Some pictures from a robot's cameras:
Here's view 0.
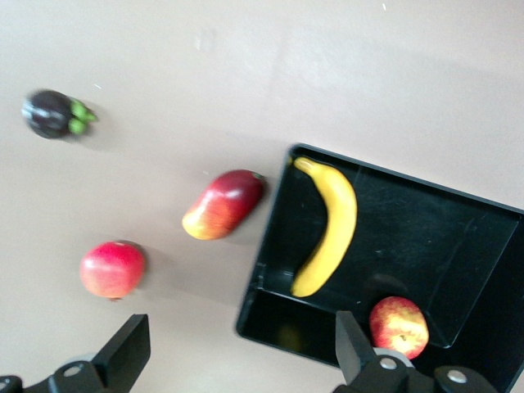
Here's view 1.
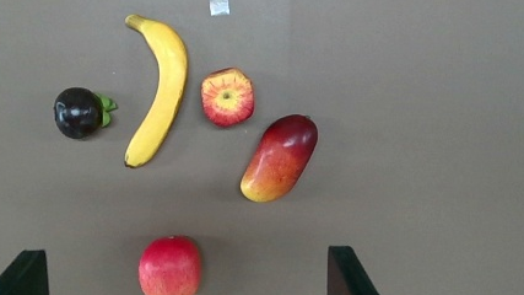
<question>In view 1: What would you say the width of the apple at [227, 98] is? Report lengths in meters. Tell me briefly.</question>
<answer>About 0.062 m.</answer>
